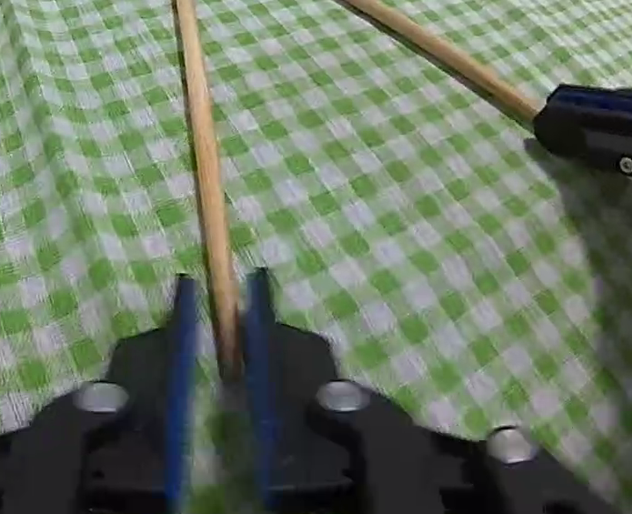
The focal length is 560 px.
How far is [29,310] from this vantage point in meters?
0.123

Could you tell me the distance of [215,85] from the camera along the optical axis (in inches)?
6.73

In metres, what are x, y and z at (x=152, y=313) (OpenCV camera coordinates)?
(-0.038, 0.014, 0.128)

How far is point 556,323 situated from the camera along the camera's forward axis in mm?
146

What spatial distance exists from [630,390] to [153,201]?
0.474ft

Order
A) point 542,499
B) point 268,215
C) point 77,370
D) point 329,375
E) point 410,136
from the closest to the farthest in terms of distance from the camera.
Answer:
point 542,499 → point 329,375 → point 77,370 → point 268,215 → point 410,136

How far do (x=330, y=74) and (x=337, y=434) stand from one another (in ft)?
0.444

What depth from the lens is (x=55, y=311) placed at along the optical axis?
0.406 feet

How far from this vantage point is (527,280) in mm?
152

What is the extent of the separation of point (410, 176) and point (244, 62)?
6.8cm

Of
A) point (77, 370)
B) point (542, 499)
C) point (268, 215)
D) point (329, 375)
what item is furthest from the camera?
point (268, 215)

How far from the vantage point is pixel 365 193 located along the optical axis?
0.521 ft

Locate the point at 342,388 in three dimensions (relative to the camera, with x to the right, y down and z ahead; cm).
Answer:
(0.4, 2.0, 8.5)

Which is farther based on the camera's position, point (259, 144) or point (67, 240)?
point (259, 144)

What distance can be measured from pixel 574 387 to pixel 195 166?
0.122 meters

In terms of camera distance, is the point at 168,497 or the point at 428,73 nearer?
the point at 168,497

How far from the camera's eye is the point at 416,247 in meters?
0.152

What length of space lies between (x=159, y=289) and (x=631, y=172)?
13.9 centimetres

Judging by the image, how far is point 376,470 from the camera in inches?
2.73

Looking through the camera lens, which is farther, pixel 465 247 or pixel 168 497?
pixel 465 247

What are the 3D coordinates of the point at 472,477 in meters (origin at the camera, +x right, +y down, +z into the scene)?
(0.023, 0.032, 0.075)

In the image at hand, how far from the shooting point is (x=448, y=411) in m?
0.129

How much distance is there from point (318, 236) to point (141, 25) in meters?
0.105
